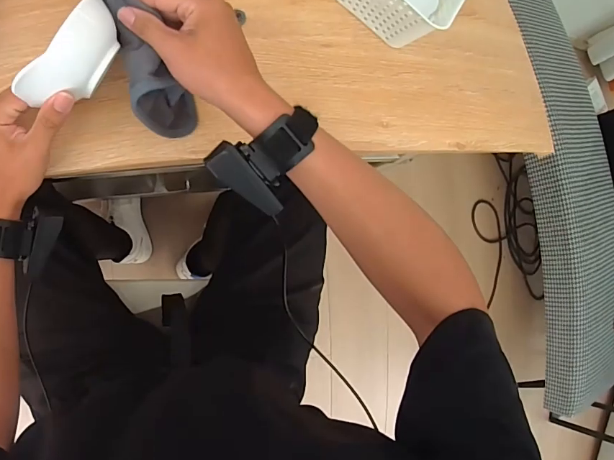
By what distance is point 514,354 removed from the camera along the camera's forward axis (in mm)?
1608

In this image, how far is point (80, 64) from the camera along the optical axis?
285 mm

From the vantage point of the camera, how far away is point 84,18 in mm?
273

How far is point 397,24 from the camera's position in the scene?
48.5cm

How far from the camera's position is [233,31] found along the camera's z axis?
324 millimetres

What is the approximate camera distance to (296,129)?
32.1 centimetres

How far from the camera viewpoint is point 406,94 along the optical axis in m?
0.528

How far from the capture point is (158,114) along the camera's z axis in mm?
373
